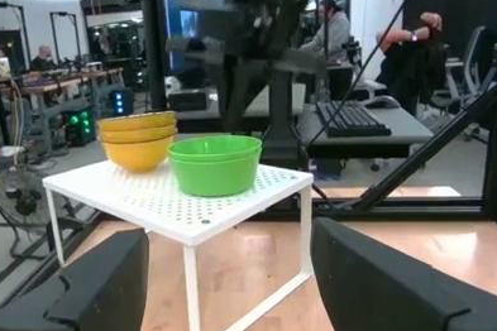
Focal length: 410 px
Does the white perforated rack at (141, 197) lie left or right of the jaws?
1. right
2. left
2
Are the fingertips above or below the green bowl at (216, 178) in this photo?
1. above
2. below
2
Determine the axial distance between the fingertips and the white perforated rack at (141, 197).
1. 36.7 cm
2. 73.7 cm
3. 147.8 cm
1
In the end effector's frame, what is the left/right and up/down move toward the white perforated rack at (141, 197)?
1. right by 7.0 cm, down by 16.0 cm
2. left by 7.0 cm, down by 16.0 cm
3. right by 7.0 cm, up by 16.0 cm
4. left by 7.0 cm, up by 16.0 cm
2
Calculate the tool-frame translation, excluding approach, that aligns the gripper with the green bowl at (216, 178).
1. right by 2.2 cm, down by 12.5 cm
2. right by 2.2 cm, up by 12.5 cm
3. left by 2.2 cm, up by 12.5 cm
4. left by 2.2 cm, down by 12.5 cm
1
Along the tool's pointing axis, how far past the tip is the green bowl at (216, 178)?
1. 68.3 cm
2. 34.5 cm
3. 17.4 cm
2
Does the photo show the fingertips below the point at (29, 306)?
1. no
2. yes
1
